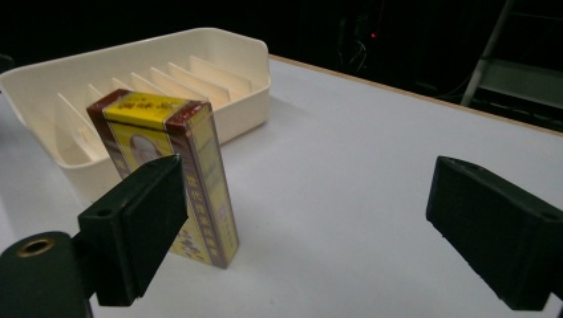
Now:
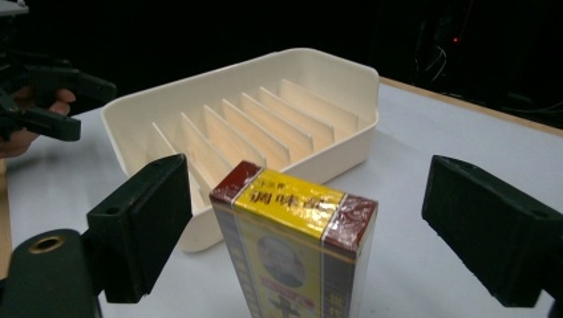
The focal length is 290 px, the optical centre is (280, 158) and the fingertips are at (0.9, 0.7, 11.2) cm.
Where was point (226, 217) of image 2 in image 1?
[104, 129]
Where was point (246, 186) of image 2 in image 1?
[116, 101]
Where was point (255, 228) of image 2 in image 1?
[124, 130]
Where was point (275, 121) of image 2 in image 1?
[179, 88]
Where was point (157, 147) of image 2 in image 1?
[66, 118]
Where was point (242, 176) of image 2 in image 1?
[115, 98]
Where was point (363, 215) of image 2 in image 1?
[195, 109]
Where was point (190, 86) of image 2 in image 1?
[96, 60]
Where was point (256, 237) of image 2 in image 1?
[128, 140]
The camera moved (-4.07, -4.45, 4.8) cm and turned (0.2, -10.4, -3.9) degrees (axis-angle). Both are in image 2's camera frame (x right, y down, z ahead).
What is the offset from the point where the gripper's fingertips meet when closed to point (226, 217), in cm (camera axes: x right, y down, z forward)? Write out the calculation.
Match in image 1: (104, 129)
Lens distortion: small
Corrected for the turn = (104, 129) rotated by (-0.2, 10.4, 3.9) degrees = (172, 123)
Shift in y = 123 - 217 = -94 px
Pixels from centre = 123 - 158 = -35 px
Depth = (focal length * move down - pixels from centre * move ahead) / shift = (290 * (-4.45) - (-35) * 4.8) / (-94) = (-1290.5 - (-168)) / (-94) = -1122.5 / (-94) = 11.9 cm
Right of the camera = (x - centre x) * depth / focal length = (226 - 280) * 11.9 / 290 = -2.2 cm
Down from the camera = (y - centre y) * depth / focal length = (217 - 158) * 11.9 / 290 = 2.4 cm
Offset = (right, down, depth) - fingertips = (-2.2, 2.4, 11.9) - (0.9, 0.7, 11.2) = (-3.1, 1.7, 0.7) cm
Between the fingers? no
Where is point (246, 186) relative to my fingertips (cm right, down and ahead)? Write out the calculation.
Match in image 1: (116, 101)
Lens distortion: small
Corrected for the turn = (116, 101) rotated by (-0.2, 10.4, 3.9) degrees = (183, 98)
Shift in y = 98 - 186 = -88 px
Pixels from centre = 98 - 158 = -60 px
Depth = (focal length * move down - pixels from centre * move ahead) / shift = (290 * (-4.45) - (-60) * 4.8) / (-88) = (-1290.5 - (-288)) / (-88) = -1002.5 / (-88) = 11.4 cm
Right of the camera = (x - centre x) * depth / focal length = (246 - 280) * 11.4 / 290 = -1.3 cm
Down from the camera = (y - centre y) * depth / focal length = (186 - 158) * 11.4 / 290 = 1.1 cm
Offset = (right, down, depth) - fingertips = (-1.3, 1.1, 11.4) - (0.9, 0.7, 11.2) = (-2.2, 0.4, 0.2) cm
Between the fingers? maybe
